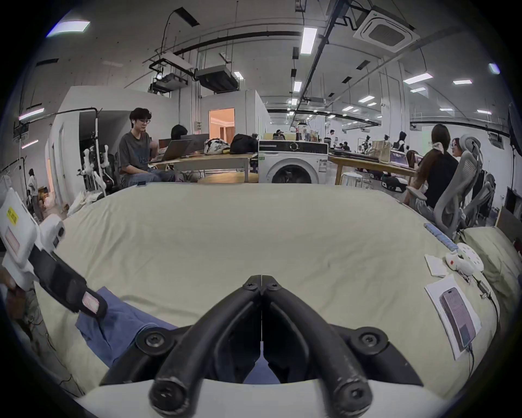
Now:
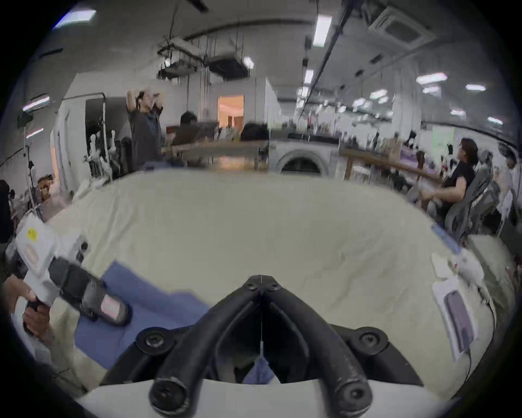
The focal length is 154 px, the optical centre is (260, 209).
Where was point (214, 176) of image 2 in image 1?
[206, 188]
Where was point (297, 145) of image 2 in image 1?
[286, 154]
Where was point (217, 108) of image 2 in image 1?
[208, 121]
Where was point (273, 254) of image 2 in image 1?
[263, 263]
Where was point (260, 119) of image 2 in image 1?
[251, 130]
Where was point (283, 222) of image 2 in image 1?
[273, 231]
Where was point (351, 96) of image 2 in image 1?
[340, 103]
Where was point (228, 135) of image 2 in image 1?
[218, 147]
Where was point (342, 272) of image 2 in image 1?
[334, 277]
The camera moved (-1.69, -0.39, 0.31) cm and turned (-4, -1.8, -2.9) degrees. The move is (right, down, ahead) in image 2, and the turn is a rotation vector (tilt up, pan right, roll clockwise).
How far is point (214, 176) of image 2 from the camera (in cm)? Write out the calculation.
In image 1: (206, 188)
Lens distortion: small
With the camera's turn undone = (206, 188) rotated by (4, 1.8, 2.9) degrees = (212, 175)
Parallax in x = 212 − 214 = -2 px, too small to triangulate
Depth ≈ 86.9 cm
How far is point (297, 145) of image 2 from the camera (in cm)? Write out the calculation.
In image 1: (286, 154)
Lens distortion: small
With the camera's turn undone = (286, 154) rotated by (4, 1.8, 2.9) degrees = (295, 143)
Parallax in x = 295 − 297 = -2 px, too small to triangulate
Depth ≈ 115.9 cm
